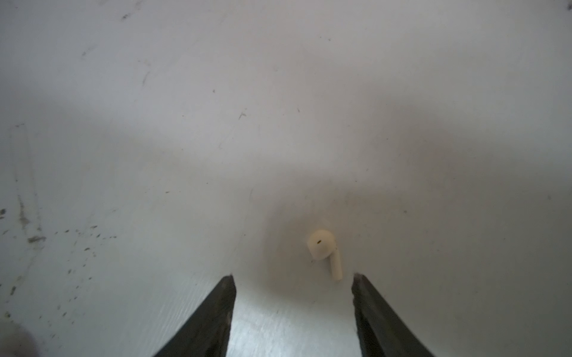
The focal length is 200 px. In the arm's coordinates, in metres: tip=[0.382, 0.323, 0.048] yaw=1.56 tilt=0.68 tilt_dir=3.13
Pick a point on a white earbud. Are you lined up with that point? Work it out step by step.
White earbud: pixel (322, 246)
Where the gripper would land if it went straight down: (290, 268)
Offset right in the picture ~ 0.021 m
Offset up in the picture ~ 0.013 m
Picture right, in the arm's axes = (cos(yaw), sin(yaw)) = (cos(1.56), sin(1.56)) = (0.011, 1.000)
Picture up, in the arm's axes = (-sin(yaw), cos(yaw)) = (-1.000, 0.011)
Move = offset right * picture right + offset up * picture up = 0.021 * (0.011, 1.000) + 0.013 * (-1.000, 0.011) = (-0.013, 0.021) m
New position = tip + move = (0.382, 0.323) + (-0.013, 0.021) = (0.369, 0.344) m
Distance to move = sqrt((-0.013)**2 + 0.021**2) = 0.025 m
Lined up (within 0.02 m)? 0.025 >= 0.02, so no
